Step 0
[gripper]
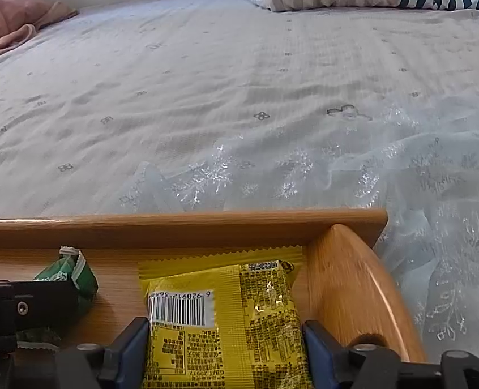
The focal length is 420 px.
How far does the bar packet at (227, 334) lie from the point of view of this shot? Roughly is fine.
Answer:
0.14 m.
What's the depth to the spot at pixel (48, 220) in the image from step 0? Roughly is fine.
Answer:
0.23 m.
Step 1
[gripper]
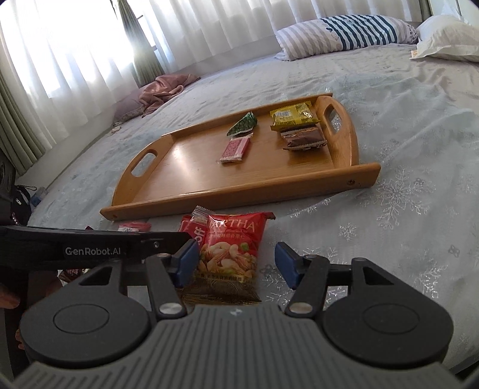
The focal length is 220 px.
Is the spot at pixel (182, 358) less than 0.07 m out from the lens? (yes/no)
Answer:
Yes.
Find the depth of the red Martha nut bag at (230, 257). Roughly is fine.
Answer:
0.14 m.
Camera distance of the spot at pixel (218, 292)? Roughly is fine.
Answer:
0.13 m.
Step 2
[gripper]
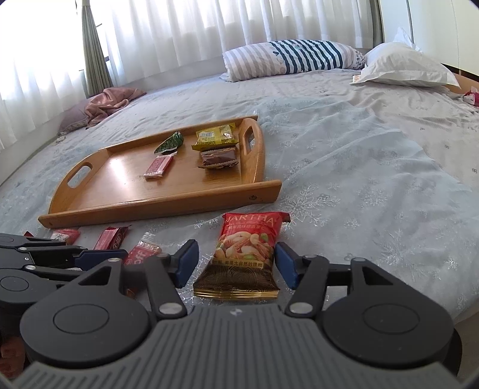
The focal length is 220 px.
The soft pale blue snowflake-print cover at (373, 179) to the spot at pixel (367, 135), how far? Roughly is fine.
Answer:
0.14 m.
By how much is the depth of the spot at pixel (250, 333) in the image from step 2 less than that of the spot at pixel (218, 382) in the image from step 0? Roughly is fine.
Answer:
0.07 m.
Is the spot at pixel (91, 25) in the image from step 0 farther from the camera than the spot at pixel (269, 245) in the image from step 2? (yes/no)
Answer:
Yes.
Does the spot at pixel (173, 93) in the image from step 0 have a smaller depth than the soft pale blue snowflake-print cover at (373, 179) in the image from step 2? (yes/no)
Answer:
No.
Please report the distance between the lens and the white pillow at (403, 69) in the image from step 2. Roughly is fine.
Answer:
0.63 m.
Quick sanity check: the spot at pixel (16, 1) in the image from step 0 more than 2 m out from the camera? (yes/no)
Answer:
No.
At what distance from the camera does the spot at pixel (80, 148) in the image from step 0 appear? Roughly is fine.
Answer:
0.37 m.
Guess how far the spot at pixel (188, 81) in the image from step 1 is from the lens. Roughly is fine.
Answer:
1.51 m.
